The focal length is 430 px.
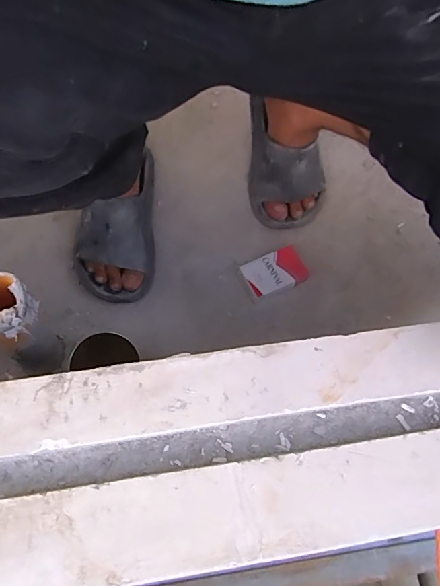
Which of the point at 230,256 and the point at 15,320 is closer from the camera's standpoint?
the point at 15,320

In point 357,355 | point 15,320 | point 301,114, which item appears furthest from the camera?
point 301,114

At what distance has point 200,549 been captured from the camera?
10.83 inches

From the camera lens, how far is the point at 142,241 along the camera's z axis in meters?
0.617

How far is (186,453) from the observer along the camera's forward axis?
319 millimetres

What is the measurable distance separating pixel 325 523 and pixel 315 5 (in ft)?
1.190

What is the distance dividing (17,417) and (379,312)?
1.684 feet

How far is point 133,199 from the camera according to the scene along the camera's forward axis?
0.611m

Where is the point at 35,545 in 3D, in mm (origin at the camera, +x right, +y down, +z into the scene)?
(-125, 172, 266)

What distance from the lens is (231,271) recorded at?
66.6 centimetres

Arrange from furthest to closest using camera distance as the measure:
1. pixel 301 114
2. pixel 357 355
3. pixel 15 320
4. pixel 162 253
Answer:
1. pixel 162 253
2. pixel 301 114
3. pixel 15 320
4. pixel 357 355

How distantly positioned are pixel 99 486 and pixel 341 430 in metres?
0.190

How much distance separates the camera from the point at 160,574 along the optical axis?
0.882 ft

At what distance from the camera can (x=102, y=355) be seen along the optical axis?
469mm

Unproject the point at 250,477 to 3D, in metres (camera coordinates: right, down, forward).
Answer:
(0.022, 0.134, 0.298)

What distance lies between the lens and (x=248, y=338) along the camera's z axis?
24.19 inches

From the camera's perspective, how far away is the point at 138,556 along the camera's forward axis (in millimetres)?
269

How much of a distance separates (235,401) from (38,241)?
1.483 ft

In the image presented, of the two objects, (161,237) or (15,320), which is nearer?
(15,320)

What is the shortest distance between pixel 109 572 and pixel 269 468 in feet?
0.431

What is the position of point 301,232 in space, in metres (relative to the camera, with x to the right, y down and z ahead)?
(0.124, -0.088, 0.698)

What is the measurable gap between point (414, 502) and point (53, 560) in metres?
0.257

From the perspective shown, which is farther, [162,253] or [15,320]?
[162,253]
